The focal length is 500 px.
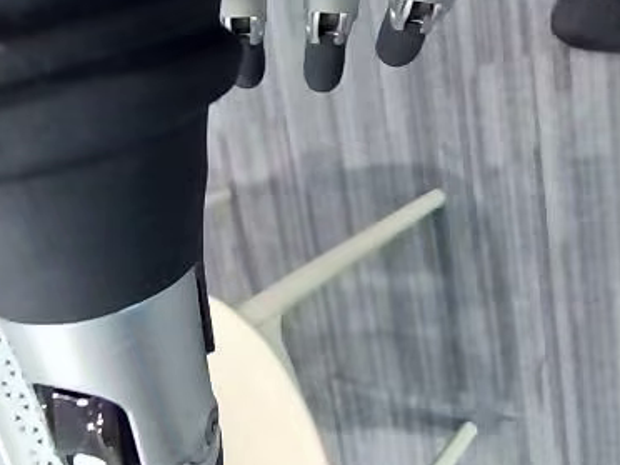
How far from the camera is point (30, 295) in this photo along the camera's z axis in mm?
66

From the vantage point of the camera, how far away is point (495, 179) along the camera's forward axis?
2.285 feet

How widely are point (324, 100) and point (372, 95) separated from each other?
8.0 centimetres

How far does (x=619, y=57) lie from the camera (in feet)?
1.92

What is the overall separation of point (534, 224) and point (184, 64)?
702mm

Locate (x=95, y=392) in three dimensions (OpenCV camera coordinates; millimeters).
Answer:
(-33, 24, 76)

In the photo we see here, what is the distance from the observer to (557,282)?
2.288 feet

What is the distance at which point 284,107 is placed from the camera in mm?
818

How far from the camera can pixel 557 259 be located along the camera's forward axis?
2.260 ft

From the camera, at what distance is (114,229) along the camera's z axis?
63 mm

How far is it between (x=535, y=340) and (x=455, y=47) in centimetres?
40.7

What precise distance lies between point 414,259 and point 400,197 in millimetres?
95

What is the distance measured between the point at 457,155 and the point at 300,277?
0.33 m

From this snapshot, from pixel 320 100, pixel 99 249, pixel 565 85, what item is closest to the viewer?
pixel 99 249

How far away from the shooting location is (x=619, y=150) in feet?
2.02

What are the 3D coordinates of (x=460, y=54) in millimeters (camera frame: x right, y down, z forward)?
(196, -235, 668)

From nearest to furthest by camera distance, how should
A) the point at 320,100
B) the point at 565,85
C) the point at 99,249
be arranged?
the point at 99,249
the point at 565,85
the point at 320,100

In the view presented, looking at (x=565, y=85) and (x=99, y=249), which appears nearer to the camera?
(x=99, y=249)

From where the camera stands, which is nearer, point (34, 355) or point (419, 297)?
point (34, 355)

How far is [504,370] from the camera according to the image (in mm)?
765

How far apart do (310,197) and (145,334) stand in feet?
2.52

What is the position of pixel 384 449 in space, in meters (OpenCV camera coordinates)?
(0.122, 0.364, 0.911)

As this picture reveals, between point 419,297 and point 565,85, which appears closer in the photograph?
point 565,85
